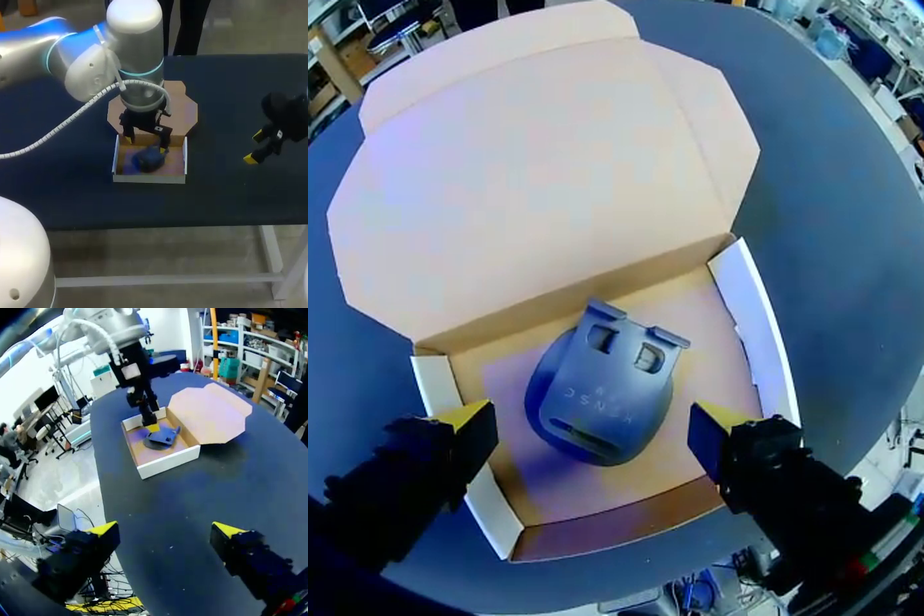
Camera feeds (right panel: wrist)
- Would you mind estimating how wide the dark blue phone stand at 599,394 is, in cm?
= 8
